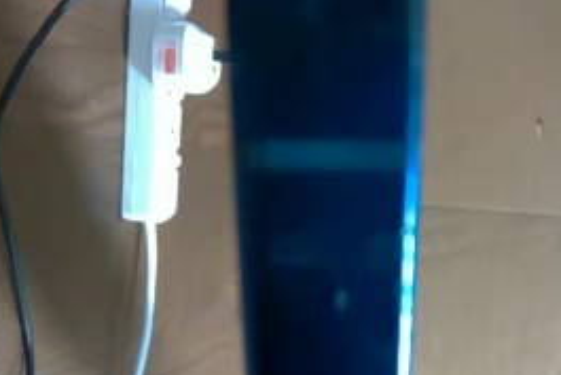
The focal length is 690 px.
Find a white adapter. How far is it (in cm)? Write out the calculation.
Location: (174, 68)
Endpoints: (127, 87), (208, 89)
Span in pixels = sqrt((208 - 127)^2 + (89 - 87)^2) = 81 px
True span ≈ 5.9 cm
Depth = focal length * true span / span in pixels = 690 * 5.9 / 81 = 50.3 cm
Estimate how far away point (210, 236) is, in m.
0.753
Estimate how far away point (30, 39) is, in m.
0.396
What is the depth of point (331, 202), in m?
0.051
